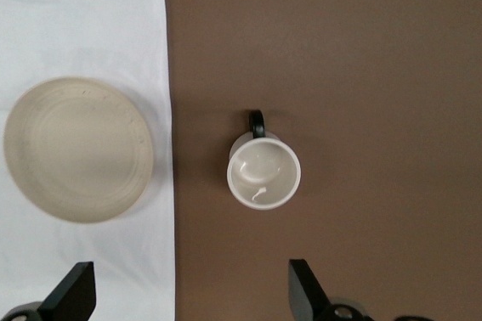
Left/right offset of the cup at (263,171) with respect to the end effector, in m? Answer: It's 0.090m to the right.
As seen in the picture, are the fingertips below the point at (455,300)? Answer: No.
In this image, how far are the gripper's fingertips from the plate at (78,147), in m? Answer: 0.400m from the fingertips.
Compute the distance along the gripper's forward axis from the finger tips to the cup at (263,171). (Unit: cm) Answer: It's 33.8cm.
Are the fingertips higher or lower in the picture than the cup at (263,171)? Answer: In the picture, the fingertips appear lower than the cup at (263,171).
